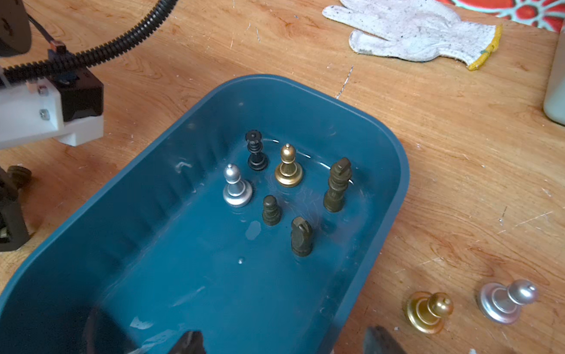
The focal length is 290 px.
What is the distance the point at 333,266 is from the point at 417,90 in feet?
0.715

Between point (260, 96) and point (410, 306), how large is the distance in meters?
0.194

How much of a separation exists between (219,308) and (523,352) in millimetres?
206

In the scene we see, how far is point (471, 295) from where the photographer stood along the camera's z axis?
0.209m

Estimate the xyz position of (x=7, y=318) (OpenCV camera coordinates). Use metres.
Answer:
(-0.146, 0.070, 0.154)

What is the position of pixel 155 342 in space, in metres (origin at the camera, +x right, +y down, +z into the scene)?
(-0.087, 0.106, 0.199)

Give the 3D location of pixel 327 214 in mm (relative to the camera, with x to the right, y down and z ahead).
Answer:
(38, 29, 245)

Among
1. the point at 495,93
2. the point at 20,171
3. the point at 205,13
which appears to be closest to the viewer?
the point at 20,171

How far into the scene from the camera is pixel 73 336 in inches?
7.58

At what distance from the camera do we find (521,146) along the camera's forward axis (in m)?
0.278

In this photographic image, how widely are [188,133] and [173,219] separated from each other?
0.227 ft

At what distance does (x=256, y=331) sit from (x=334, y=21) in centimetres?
37.8

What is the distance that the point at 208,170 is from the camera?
26.5 centimetres

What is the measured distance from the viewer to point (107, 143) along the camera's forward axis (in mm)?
304

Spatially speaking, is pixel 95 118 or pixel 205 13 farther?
pixel 205 13

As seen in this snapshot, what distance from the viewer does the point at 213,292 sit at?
21.5 cm

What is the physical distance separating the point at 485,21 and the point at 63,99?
1.641ft

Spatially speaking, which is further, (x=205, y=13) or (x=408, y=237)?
(x=205, y=13)

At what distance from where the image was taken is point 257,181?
0.266 meters

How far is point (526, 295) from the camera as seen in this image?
0.565 feet

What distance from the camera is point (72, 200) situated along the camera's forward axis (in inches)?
10.54

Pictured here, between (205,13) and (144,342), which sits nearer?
(144,342)

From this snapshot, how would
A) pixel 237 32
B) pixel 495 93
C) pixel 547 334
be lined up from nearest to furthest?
pixel 547 334 → pixel 495 93 → pixel 237 32
